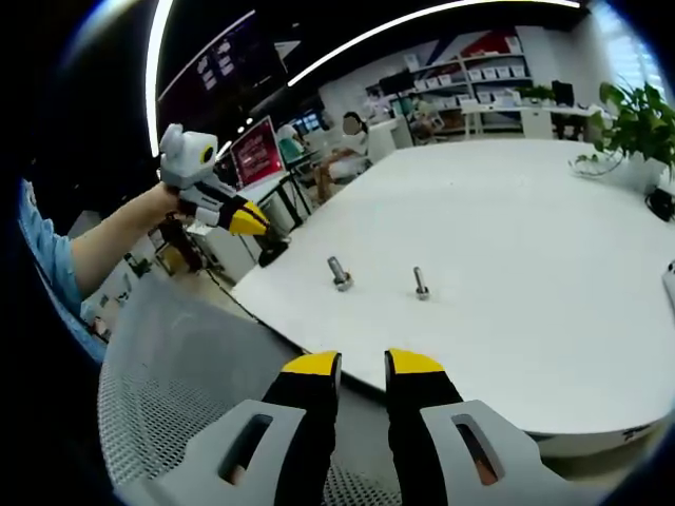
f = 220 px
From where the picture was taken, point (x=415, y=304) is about 13.1in away.
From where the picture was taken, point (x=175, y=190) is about 8.8in away.
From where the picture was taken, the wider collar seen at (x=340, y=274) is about 16.6in away.
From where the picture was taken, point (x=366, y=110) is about 174.4in away.
